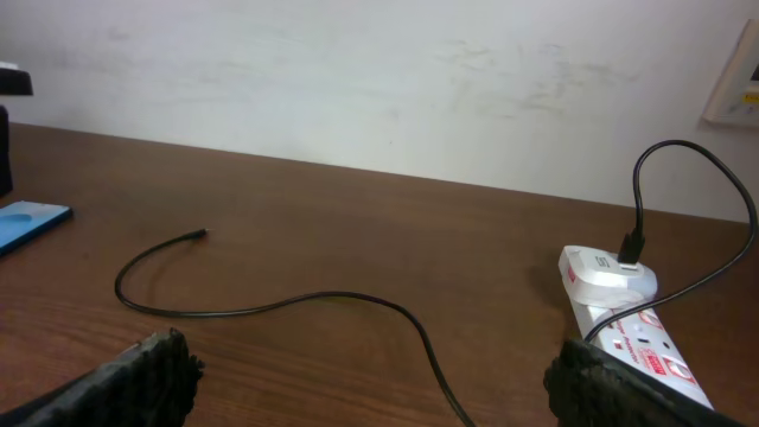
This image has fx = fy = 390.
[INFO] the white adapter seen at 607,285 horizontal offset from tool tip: Right: 0.20 m
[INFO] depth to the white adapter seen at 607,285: 0.33 m
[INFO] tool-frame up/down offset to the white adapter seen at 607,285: Down: 0.12 m
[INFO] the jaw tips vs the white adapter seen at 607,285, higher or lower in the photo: Lower
